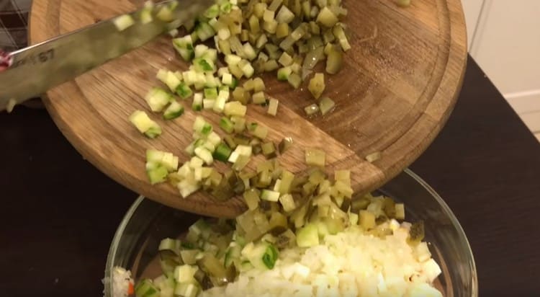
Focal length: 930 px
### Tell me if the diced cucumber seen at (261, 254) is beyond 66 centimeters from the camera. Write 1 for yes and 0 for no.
0

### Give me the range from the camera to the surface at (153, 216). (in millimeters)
496 millimeters

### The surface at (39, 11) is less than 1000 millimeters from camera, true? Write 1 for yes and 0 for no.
1

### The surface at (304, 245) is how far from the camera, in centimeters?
44.5 centimeters

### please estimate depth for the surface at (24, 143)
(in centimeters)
56.9 centimeters

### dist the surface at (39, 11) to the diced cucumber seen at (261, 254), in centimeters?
17.0 centimeters

